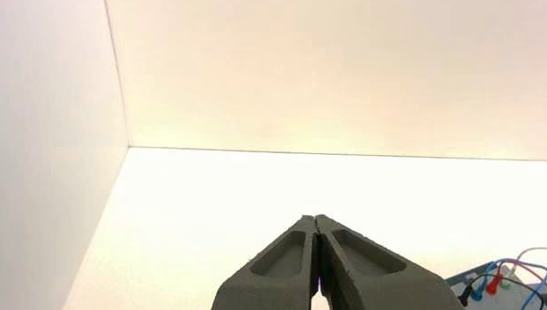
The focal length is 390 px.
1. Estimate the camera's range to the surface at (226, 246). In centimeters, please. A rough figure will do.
58 cm, roughly.
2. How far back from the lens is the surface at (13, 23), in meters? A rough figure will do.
It's 0.39 m away.
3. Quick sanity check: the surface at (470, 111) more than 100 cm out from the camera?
no
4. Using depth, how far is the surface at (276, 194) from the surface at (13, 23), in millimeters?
Somewhere around 432 mm.
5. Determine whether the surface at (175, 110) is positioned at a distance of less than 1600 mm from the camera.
yes
